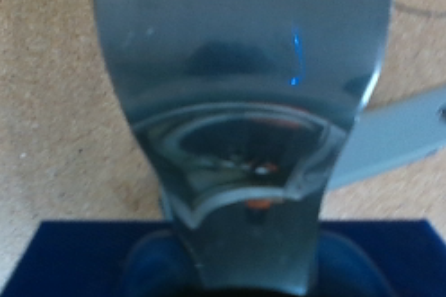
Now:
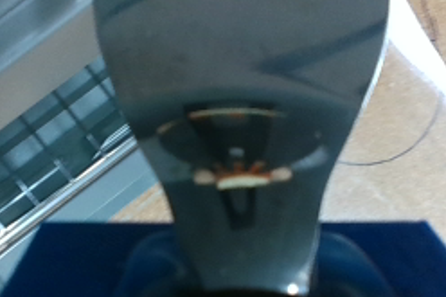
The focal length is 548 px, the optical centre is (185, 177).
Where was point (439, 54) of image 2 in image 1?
out of view
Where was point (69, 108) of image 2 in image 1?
out of view
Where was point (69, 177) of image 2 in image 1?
out of view
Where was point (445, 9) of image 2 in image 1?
out of view
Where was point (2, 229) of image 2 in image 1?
out of view
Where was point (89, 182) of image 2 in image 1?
out of view
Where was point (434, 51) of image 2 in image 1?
out of view
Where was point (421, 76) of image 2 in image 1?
out of view
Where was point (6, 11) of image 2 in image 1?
out of view
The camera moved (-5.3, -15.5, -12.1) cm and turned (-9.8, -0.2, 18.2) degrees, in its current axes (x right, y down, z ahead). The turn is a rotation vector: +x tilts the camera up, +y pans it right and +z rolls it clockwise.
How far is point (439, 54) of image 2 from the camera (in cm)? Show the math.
In image 1: out of view, so can't triangulate
Depth ≈ 38.7 cm
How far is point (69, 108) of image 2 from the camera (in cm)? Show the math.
In image 1: out of view, so can't triangulate
Depth ≈ 28.9 cm
